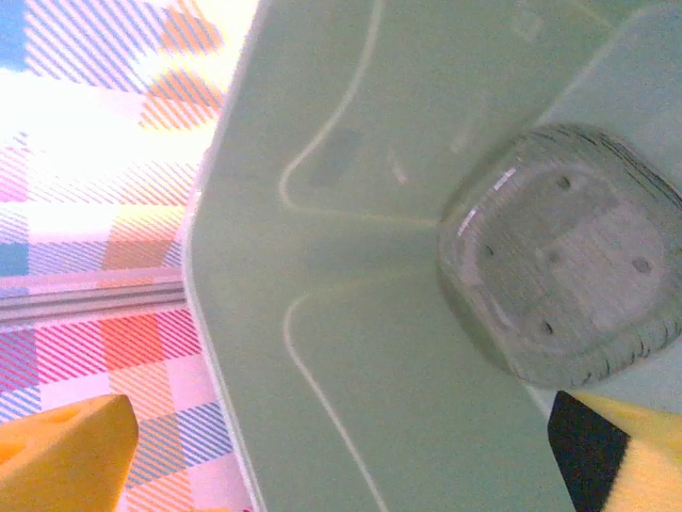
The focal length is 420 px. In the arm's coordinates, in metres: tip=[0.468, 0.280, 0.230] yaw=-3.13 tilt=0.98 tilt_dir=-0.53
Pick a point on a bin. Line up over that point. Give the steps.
Bin: pixel (320, 320)
Where the gripper would land: (653, 315)
Error right in the image ≈ -0.128 m
Error up in the image ≈ -0.005 m
Image right, in the arm's axes = (cos(yaw), sin(yaw)) = (cos(-3.13), sin(-3.13)) = (-1.000, -0.012)
Image up, in the arm's axes = (-sin(yaw), cos(yaw)) = (0.012, -1.000)
Move = error right × image right + error up × image up = -0.128 × (-1.000, -0.012) + (-0.005) × (0.012, -1.000) = (0.128, 0.007) m
Target = tip + move = (0.468, 0.280) + (0.128, 0.007) = (0.596, 0.287) m
Distance to move = √(0.128² + 0.007²) = 0.128 m
Lined up to begin with (within 0.02 m)? 0.128 ≥ 0.02, so no
